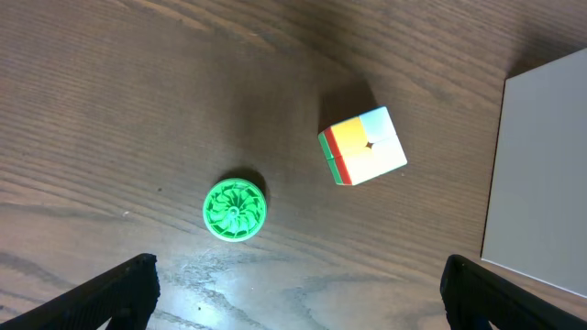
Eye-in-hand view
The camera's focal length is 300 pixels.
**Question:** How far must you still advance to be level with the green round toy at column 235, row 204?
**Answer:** 13.2 cm

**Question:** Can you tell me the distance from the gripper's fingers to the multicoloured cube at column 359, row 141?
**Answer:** 15.4 cm

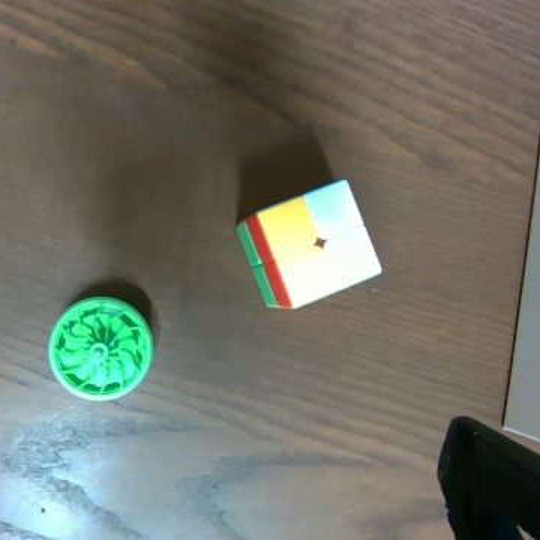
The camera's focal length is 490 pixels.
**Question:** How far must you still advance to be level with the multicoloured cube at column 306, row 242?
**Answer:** 14.4 cm

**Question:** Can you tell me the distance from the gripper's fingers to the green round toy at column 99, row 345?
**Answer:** 15.4 cm

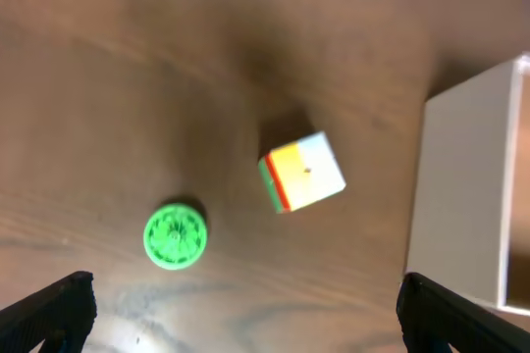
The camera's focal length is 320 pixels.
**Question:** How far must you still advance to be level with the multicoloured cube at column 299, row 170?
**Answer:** 16.0 cm

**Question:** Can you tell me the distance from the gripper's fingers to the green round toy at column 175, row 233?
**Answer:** 17.1 cm

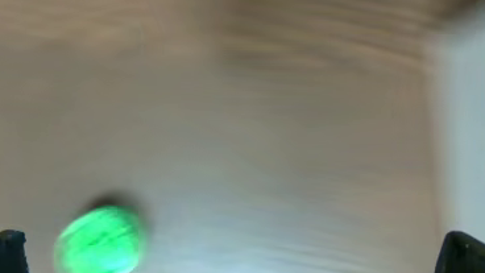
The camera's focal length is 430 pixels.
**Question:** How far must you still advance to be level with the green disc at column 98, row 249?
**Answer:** 15.3 cm

